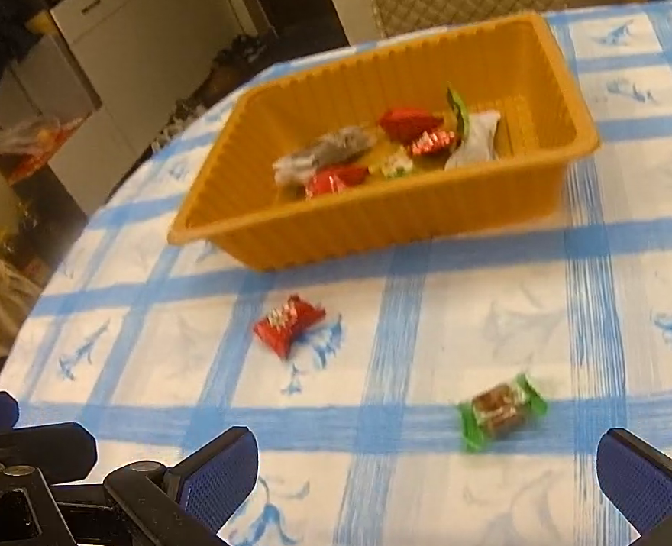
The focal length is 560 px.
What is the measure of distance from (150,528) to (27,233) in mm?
2470

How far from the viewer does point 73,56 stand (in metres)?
2.102

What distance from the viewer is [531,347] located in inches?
11.21

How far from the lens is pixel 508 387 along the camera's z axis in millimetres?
258

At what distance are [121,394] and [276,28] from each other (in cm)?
331.9

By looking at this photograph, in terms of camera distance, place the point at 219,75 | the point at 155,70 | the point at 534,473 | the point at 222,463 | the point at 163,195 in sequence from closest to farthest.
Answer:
1. the point at 222,463
2. the point at 534,473
3. the point at 163,195
4. the point at 155,70
5. the point at 219,75

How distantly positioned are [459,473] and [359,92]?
0.345 metres

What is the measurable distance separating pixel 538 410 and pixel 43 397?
0.389 meters

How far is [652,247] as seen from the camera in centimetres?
29.5

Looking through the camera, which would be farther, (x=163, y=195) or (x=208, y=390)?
(x=163, y=195)

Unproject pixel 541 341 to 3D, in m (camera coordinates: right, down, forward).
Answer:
(0.107, 0.036, 0.284)

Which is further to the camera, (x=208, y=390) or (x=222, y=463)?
(x=208, y=390)

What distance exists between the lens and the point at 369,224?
359 mm

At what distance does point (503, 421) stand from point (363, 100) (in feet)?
1.078

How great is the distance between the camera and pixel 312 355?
34.3 centimetres

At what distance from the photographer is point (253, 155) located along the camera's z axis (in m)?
0.477

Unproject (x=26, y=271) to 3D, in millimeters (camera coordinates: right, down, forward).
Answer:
(-1285, -19, 2111)

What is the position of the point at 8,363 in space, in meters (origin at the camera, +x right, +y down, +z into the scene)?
(-0.325, 0.082, 0.491)

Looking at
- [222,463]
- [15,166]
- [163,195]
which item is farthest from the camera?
[15,166]

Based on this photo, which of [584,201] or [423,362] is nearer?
[423,362]

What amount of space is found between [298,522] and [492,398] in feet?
0.379

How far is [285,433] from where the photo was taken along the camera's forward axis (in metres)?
0.311

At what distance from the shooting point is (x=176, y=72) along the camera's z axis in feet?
8.784
